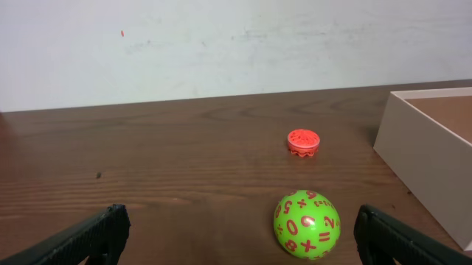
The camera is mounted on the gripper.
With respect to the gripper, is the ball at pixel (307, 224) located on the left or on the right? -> Right
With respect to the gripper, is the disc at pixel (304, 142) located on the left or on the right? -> Right
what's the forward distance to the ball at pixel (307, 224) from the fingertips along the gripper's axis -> About 8.5 cm
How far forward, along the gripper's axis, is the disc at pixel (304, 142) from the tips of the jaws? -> About 26.7 cm
